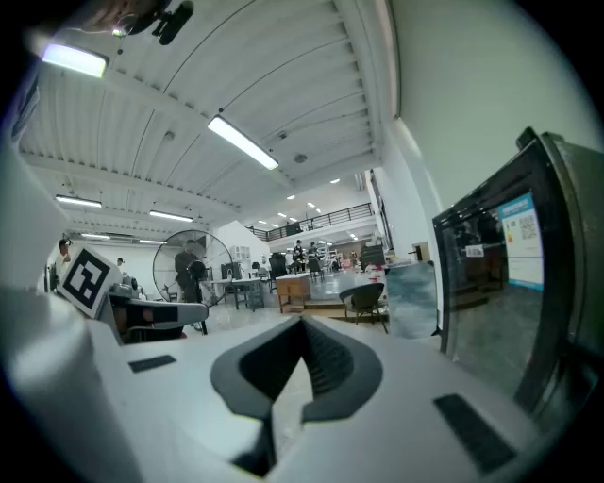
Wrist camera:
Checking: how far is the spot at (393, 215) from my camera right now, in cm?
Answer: approx. 271.1 cm
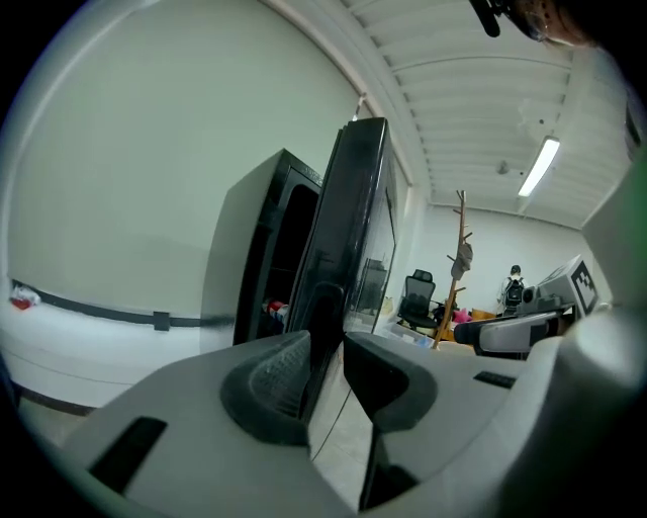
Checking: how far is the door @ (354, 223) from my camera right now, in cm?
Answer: approx. 10.7 cm
